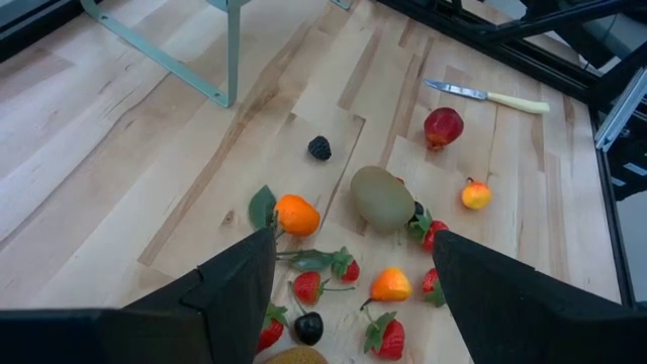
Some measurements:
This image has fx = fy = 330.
Can you tell me the distance from the gripper's fingers to the kiwi? I need it in cm. Answer: ~21.0 cm.
